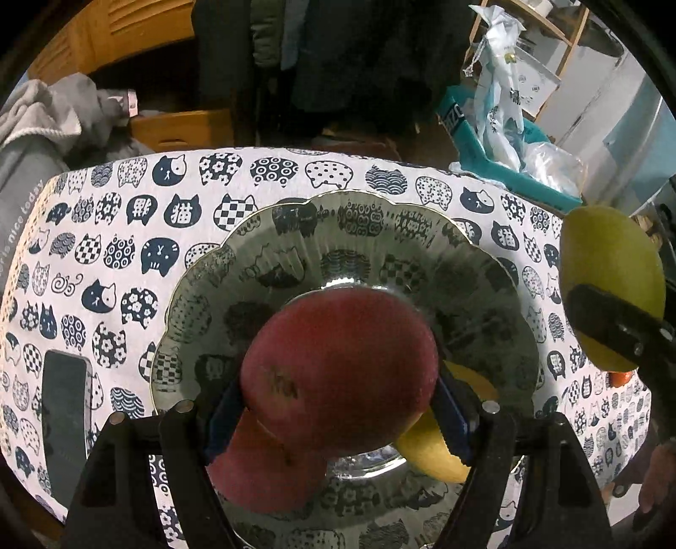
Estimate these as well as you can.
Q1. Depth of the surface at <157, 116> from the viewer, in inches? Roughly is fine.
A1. 17 inches

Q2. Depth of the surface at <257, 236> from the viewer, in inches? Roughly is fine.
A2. 8 inches

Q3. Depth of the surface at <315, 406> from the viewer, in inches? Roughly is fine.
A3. 3 inches

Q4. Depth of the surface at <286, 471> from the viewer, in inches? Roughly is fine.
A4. 4 inches

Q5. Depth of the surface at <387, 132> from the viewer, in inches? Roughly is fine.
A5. 23 inches

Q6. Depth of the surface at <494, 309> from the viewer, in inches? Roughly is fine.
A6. 6 inches

